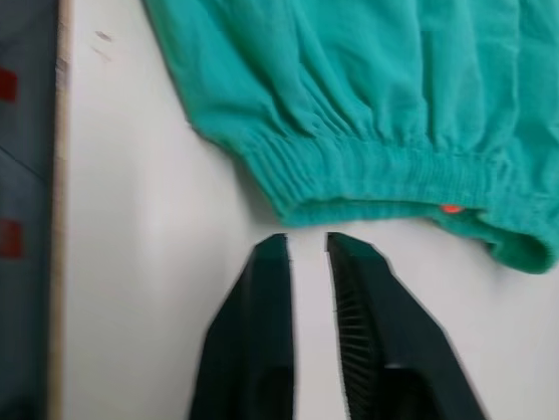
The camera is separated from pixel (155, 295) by 5 inches.
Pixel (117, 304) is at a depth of 5 inches.
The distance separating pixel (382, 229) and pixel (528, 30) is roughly 5 inches.
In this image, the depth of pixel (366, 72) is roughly 6 inches.
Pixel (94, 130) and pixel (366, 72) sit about 4 inches from each other.
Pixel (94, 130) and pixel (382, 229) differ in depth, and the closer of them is pixel (94, 130).
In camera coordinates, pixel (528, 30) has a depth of 8 inches.
